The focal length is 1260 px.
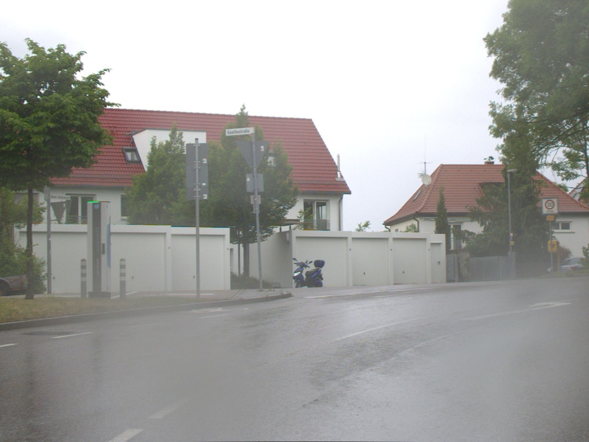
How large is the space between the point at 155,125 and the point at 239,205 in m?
20.3

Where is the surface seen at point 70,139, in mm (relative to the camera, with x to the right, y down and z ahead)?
(-3952, -1432, 22227)

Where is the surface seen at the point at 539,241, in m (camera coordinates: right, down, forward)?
(13.80, 1.15, 70.89)

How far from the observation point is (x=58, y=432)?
8737 millimetres

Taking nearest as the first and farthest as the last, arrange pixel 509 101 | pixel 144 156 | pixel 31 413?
1. pixel 31 413
2. pixel 509 101
3. pixel 144 156

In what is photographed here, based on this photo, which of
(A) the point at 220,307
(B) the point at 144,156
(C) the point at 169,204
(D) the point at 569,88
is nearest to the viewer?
(A) the point at 220,307

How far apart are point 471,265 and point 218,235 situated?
89.0 feet

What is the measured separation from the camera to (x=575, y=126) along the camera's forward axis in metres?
48.5

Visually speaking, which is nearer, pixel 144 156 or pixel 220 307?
pixel 220 307

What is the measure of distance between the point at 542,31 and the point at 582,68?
15.5ft

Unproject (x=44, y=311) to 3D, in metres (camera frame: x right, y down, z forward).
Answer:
(-3.88, 1.40, 19.61)

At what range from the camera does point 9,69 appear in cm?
2205

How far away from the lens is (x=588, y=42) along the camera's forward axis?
41.2m

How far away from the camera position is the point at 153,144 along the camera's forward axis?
2689 inches

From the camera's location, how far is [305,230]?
56.8 metres

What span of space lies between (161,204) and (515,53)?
20.3 metres

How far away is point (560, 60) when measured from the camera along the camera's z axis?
4481 centimetres

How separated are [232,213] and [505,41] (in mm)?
13238

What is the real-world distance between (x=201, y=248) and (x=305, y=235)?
24.8 ft

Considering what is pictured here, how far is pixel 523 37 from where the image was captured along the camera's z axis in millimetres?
47510

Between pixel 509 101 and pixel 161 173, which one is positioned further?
pixel 161 173

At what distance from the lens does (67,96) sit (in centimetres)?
2126

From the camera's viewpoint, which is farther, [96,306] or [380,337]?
[96,306]
